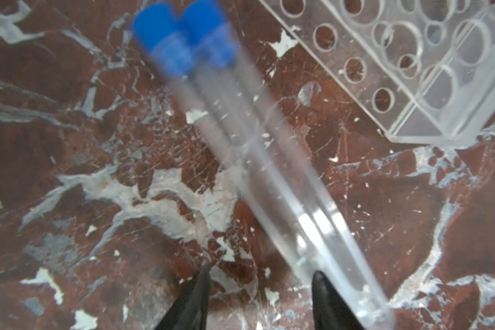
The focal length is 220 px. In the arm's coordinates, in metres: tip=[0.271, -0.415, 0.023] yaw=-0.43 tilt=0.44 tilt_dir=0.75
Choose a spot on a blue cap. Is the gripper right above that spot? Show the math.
Blue cap: pixel (206, 23)
Going straight down, the gripper lands at: (252, 270)
Gap right in the picture ≈ -0.019 m
Gap up in the picture ≈ 0.097 m
Picture right, in the arm's axes = (cos(yaw), sin(yaw)) = (cos(-0.43), sin(-0.43)) = (0.909, -0.417)
Picture up, in the arm's axes = (-sin(yaw), cos(yaw)) = (0.417, 0.909)
Move = gap right × picture right + gap up × picture up = -0.019 × (0.909, -0.417) + 0.097 × (0.417, 0.909) = (0.023, 0.096) m
Goal = tip + move = (0.271, -0.415) + (0.023, 0.096) = (0.294, -0.319) m
Distance to move = √(0.023² + 0.096²) = 0.099 m
Lined up (within 0.02 m)? 0.099 ≥ 0.02, so no
